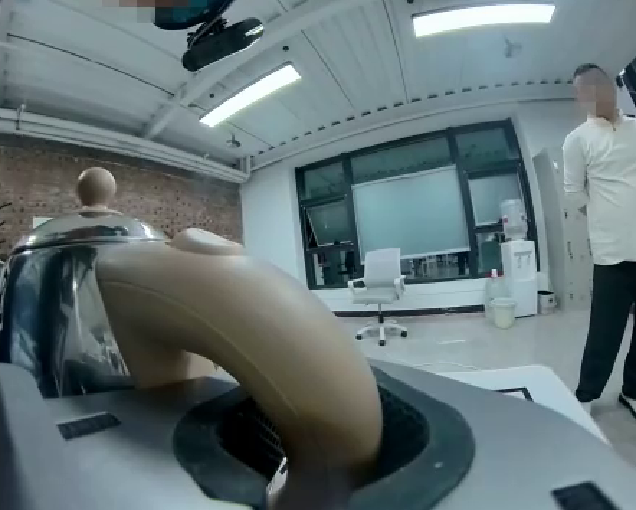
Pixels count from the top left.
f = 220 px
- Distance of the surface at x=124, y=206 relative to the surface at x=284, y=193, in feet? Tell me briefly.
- approx 7.7 ft
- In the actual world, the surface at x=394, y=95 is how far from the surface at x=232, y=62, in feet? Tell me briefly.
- About 6.5 ft apart.
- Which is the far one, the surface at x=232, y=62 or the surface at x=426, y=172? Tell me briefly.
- My answer is the surface at x=426, y=172.
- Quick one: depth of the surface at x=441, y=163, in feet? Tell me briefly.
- It's about 8.9 ft away.
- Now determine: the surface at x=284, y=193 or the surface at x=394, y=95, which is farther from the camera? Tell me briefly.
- The surface at x=284, y=193 is the more distant one.
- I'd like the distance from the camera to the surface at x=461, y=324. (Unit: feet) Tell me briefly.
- 7.0 ft from the camera.
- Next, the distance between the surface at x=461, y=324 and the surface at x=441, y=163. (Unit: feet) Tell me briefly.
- That's roughly 7.2 ft.
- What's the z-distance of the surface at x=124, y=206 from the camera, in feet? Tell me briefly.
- 7.0 ft, roughly.
